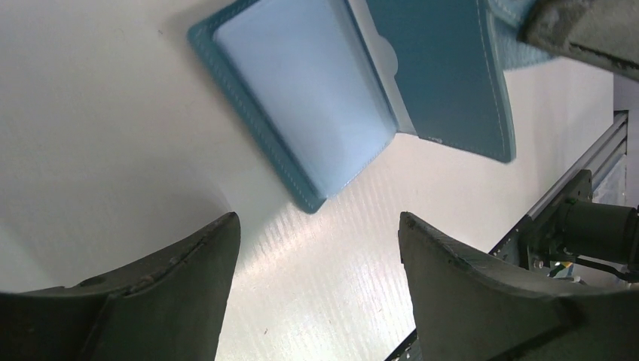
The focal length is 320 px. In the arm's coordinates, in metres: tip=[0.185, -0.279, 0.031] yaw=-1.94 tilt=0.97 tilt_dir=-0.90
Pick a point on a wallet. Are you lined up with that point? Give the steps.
Wallet: at (340, 73)
Where the gripper would land if lowered straight down: (288, 212)
Gap right in the image ≈ 0.022 m
Gap up in the image ≈ 0.072 m
Image right, in the arm's axes = (cos(yaw), sin(yaw)) = (cos(-1.94), sin(-1.94)) = (-0.361, -0.933)
Image up, in the arm's axes = (-sin(yaw), cos(yaw)) = (0.933, -0.361)
Move = gap right × image right + gap up × image up = 0.022 × (-0.361, -0.933) + 0.072 × (0.933, -0.361) = (0.059, -0.047) m
Goal = tip + move = (0.185, -0.279) + (0.059, -0.047) = (0.244, -0.326) m
Length of the move = √(0.059² + (-0.047)²) = 0.075 m
Lined up (within 0.02 m)? 0.075 ≥ 0.02, so no
